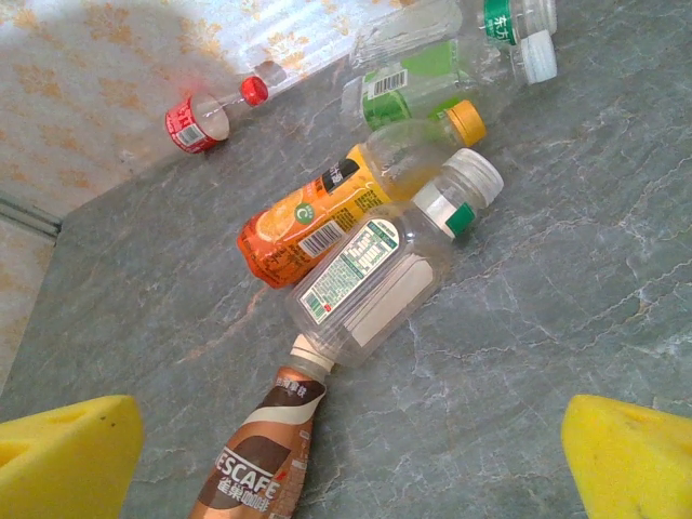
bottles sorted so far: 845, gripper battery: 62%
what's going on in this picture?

several plastic drink bottles are lying on a dark grey marbled surface, with two yellow gripper fingers at the bottom corners.

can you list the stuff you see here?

plastic drink bottles, yellow gripper fingers, grey marbled surface, floral-patterned backdrop

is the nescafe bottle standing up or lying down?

lying down

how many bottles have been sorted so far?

845 bottles have been sorted so far.

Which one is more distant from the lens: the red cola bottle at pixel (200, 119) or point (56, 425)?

The red cola bottle at pixel (200, 119).

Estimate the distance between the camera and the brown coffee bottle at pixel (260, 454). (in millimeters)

Approximately 257 millimetres.

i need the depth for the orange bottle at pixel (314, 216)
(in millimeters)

Approximately 312 millimetres.

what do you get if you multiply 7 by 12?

7 times 12 is 84.

